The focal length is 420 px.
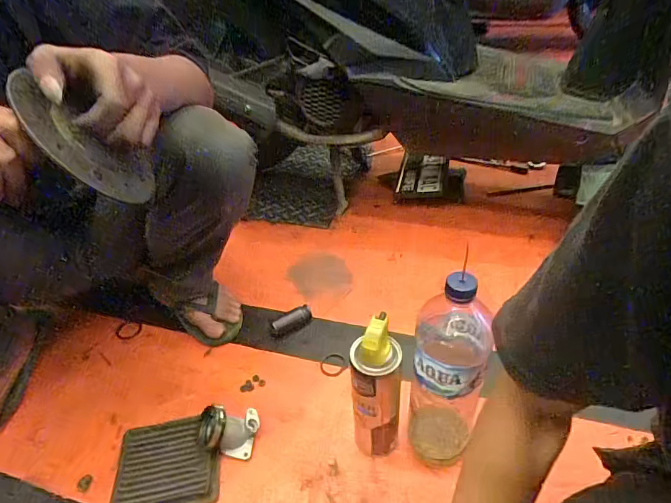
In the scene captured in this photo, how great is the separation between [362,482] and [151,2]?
2.338 feet

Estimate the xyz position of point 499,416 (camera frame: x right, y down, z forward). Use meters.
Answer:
(0.138, 0.139, 0.352)

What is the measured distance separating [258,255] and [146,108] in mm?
573

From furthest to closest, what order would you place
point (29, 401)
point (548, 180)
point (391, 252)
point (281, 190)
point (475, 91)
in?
1. point (548, 180)
2. point (281, 190)
3. point (391, 252)
4. point (475, 91)
5. point (29, 401)

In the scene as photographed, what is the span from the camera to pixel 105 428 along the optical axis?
0.683m

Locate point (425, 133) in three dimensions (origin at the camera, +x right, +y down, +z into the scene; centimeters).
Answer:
(22.5, -29.4, 105.3)

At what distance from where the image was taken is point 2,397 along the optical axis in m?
0.711

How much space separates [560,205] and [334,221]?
0.630 metres

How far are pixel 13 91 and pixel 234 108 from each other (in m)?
0.709

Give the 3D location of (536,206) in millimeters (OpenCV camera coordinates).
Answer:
(564, -125, 1176)

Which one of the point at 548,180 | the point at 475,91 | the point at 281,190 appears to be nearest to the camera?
the point at 475,91

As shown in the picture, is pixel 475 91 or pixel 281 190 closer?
pixel 475 91

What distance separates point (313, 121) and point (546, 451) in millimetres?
862

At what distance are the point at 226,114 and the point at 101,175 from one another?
71.3 centimetres

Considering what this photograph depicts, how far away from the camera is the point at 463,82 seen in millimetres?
839

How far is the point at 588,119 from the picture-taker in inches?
30.61

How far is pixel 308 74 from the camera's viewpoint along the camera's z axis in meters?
0.828

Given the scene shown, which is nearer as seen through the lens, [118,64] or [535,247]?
[118,64]

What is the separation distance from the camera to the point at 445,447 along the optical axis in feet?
1.887

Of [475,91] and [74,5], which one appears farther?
[475,91]

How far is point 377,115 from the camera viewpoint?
0.980m

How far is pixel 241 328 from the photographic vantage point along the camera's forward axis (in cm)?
79.7

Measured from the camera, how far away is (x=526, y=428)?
348 mm
